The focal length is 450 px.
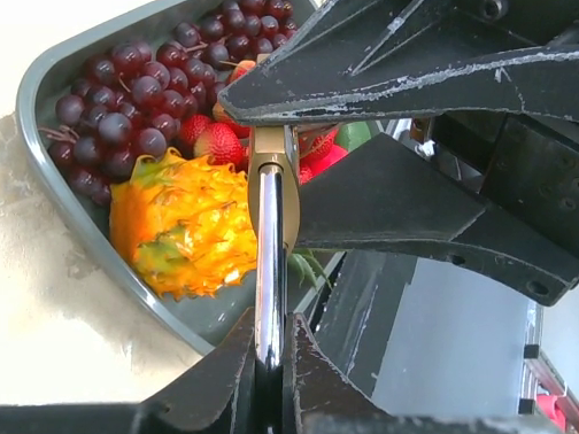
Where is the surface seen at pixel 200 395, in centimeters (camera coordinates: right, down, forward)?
(-1.6, 3.1, 7.6)

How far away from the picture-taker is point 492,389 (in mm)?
705

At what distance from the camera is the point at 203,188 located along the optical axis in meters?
0.282

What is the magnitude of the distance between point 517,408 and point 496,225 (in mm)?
754

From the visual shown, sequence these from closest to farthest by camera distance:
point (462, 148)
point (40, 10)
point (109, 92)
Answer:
point (462, 148), point (109, 92), point (40, 10)

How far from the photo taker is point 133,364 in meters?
0.327

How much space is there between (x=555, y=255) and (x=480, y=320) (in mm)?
625

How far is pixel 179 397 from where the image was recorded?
7.5 centimetres

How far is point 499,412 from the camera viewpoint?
2.325 ft

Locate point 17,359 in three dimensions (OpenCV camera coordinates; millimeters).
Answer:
(-171, 90, 278)

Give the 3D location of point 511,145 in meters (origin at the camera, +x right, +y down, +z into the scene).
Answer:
(0.077, -0.025, 0.154)

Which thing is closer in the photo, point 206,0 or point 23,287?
point 23,287

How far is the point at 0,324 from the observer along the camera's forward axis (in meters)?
0.276

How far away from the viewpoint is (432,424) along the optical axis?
32mm

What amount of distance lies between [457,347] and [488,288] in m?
0.168

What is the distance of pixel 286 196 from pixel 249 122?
2.4 cm

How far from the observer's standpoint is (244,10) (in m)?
0.426

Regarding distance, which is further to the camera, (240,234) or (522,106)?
(240,234)

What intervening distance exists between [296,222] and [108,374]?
0.243m

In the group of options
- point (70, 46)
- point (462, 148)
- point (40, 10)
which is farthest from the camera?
point (40, 10)

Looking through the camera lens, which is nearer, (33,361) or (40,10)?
(33,361)

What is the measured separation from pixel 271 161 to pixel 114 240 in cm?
20.4

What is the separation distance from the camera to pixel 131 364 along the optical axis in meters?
0.326
